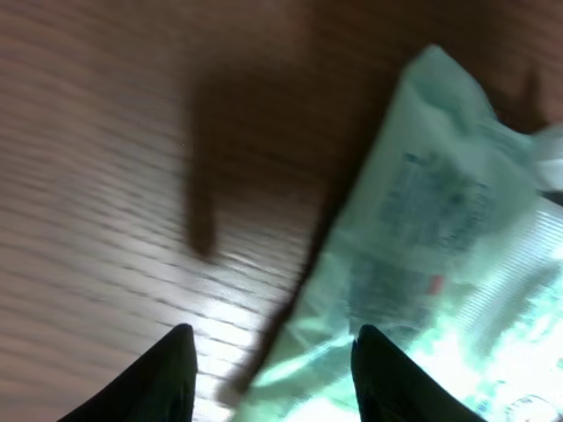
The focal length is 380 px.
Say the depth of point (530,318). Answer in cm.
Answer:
Depth: 9.4 centimetres.
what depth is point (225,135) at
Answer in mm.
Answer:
That's 105 millimetres.
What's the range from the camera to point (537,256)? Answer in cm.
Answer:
Approximately 9.1 centimetres.
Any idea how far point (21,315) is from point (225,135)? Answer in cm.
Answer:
8.6 centimetres
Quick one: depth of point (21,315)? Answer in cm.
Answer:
About 11.6 centimetres.
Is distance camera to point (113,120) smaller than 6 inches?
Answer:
yes
